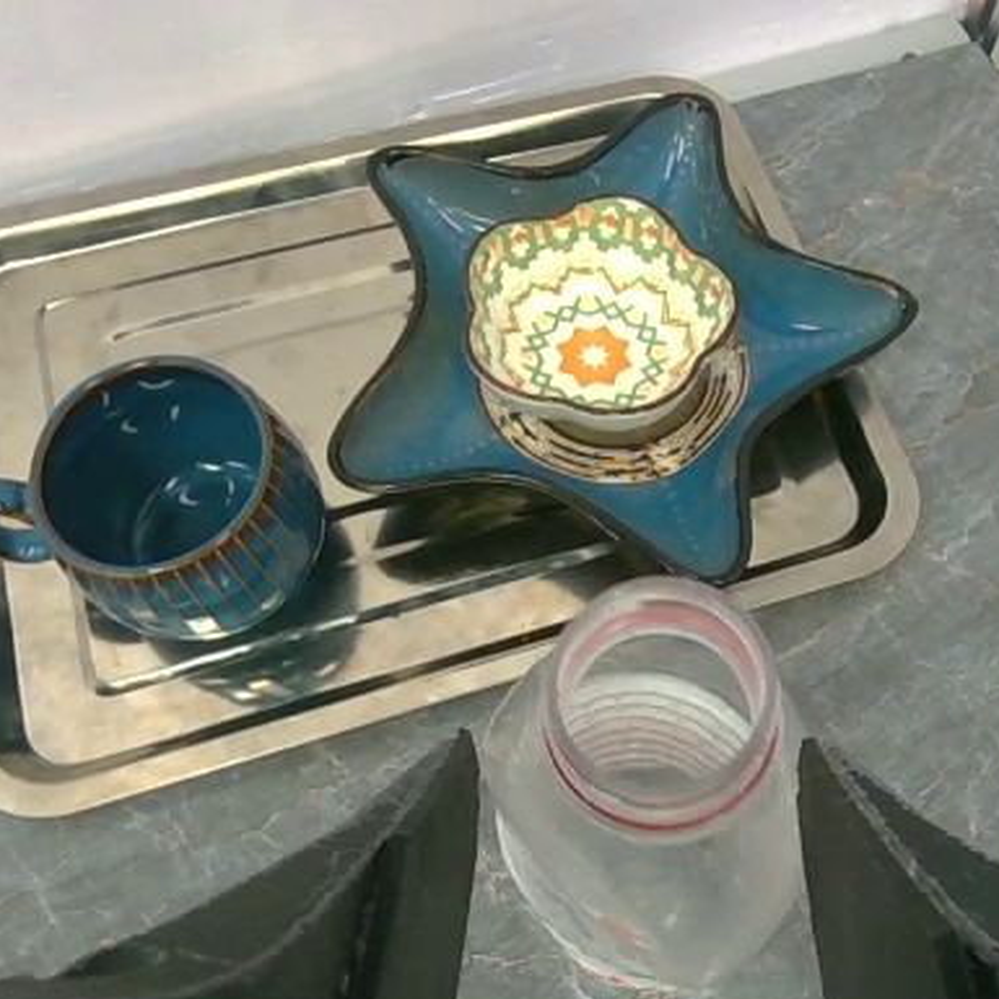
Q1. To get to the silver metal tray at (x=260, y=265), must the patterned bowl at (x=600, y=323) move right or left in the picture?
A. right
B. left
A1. B

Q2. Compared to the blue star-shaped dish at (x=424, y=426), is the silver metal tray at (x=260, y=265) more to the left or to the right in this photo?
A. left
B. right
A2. A

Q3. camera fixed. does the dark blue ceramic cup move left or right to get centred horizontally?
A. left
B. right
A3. B

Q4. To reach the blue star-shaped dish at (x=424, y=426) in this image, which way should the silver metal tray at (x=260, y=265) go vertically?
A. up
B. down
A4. B

